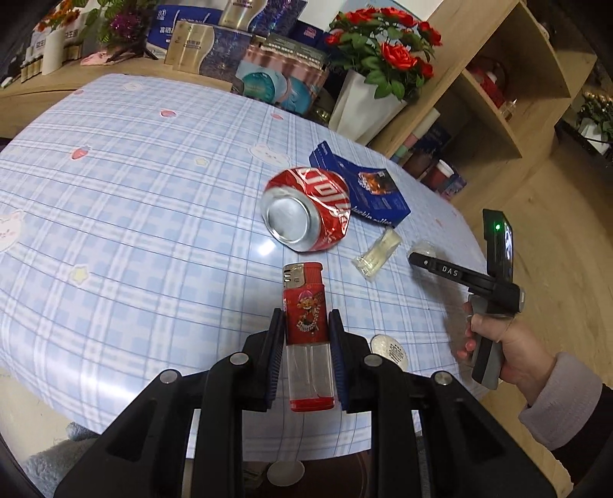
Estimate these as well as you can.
- camera depth of the plaid table at [134, 192]: 7.4 inches
- distance from camera to the cream packet at [377, 253]: 11.0 inches
- Distance (the blue coffee bag at [368, 192], the crushed red cola can at [307, 209]): 8.0 inches
- viewer distance to the red lighter at [305, 295]: 4.7 inches
- farther object (the spot at [151, 355] | the crushed red cola can at [307, 209]): the crushed red cola can at [307, 209]
- the cream packet at [377, 253] to the plaid table at [134, 192] straight line: 11.2 inches
- d_depth(the spot at [136, 134], the spot at [205, 279]): 1.9 inches
- nearer of the small round white disc at [391, 349] and the blue coffee bag at [368, 192]: the small round white disc
